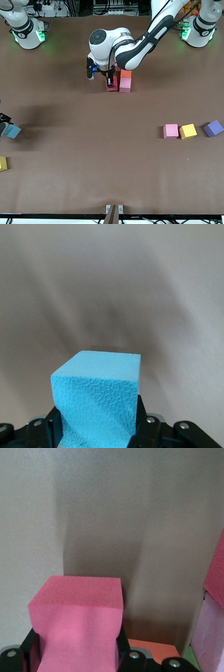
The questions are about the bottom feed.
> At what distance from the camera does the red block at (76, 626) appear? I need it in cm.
13.2 cm.
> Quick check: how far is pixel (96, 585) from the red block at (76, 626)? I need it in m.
0.037 m.
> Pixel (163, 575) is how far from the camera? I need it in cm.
21.7 cm.
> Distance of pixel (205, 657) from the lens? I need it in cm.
20.1 cm.
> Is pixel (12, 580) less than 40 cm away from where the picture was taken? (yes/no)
Yes.
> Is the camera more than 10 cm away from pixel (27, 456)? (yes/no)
Yes.
